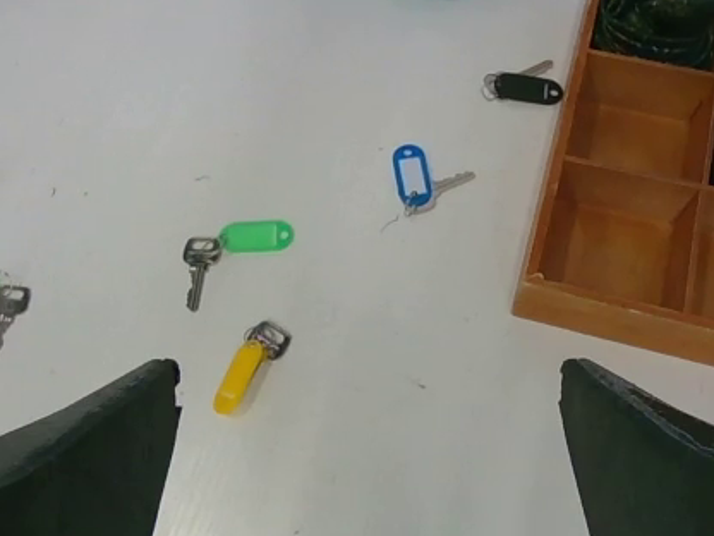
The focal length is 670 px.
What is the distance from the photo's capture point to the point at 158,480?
0.134 metres

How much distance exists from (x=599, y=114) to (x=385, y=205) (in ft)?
0.526

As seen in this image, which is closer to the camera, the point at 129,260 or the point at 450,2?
the point at 129,260

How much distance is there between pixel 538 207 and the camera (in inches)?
15.85

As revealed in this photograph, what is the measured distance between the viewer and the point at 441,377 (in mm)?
397

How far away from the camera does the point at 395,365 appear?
0.402m

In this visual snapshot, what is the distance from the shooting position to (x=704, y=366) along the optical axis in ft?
1.268

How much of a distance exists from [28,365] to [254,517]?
17.5cm

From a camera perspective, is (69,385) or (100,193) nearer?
(69,385)

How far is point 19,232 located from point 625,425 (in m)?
0.448

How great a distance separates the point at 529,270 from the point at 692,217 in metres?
0.105

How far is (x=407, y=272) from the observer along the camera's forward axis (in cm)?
42.7

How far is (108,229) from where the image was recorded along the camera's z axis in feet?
1.497

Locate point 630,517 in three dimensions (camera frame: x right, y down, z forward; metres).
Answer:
(0.045, 0.041, 0.107)

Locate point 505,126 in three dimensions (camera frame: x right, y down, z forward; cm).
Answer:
(10.3, -9.8, 46.7)

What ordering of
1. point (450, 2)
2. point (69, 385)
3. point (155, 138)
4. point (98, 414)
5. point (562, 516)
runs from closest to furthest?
point (98, 414) → point (562, 516) → point (69, 385) → point (155, 138) → point (450, 2)

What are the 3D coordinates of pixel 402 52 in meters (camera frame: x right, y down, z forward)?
(0.034, -0.159, 0.501)

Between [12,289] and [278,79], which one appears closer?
[12,289]

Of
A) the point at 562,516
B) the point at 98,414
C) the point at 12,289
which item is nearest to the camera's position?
the point at 98,414

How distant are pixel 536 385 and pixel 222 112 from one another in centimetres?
28.9

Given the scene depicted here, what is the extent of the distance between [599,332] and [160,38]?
38.7 centimetres

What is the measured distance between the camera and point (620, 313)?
0.362m

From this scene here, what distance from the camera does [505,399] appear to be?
0.388 m
